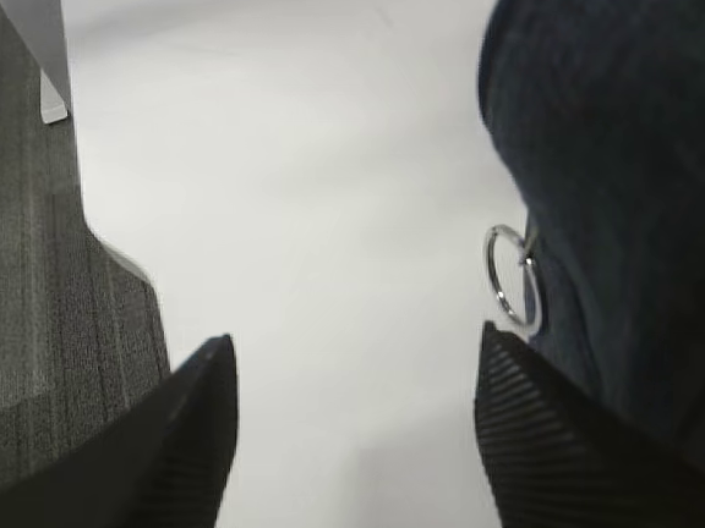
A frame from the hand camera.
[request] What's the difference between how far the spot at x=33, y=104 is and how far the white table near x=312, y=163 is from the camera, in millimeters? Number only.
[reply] 1472
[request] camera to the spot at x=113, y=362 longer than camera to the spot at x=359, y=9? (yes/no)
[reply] yes
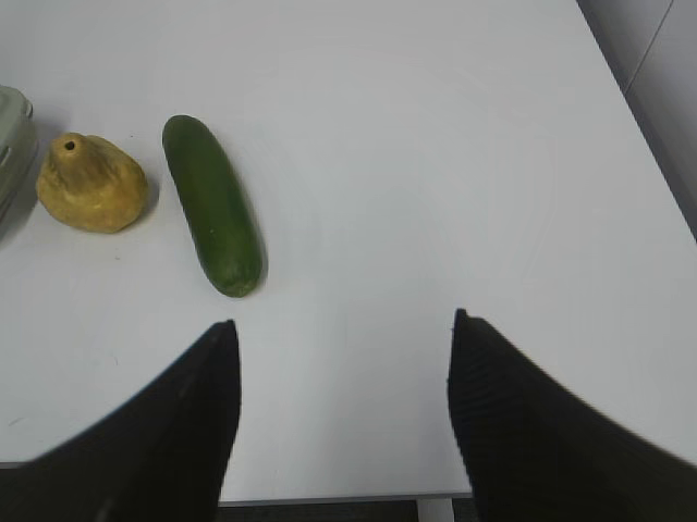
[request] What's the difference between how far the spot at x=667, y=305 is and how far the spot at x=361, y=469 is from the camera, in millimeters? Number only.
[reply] 62
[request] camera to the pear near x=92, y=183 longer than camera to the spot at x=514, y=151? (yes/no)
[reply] no
